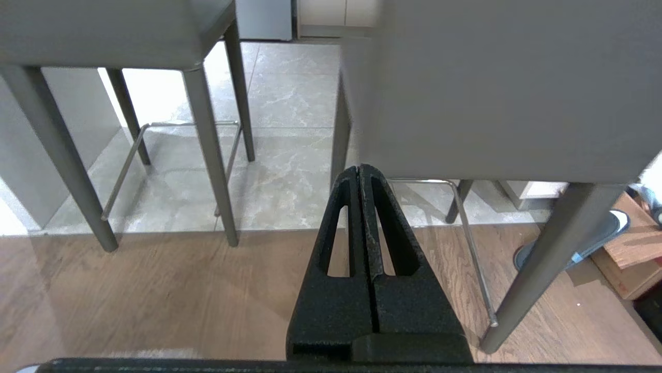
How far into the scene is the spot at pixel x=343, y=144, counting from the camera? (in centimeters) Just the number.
84.6
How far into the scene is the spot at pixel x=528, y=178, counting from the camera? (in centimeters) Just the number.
42.2
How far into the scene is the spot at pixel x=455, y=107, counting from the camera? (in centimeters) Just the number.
34.5
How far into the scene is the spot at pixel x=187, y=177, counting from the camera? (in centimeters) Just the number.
121.1
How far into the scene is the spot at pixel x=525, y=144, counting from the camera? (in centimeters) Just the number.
38.4
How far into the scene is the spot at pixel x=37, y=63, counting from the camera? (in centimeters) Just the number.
61.2
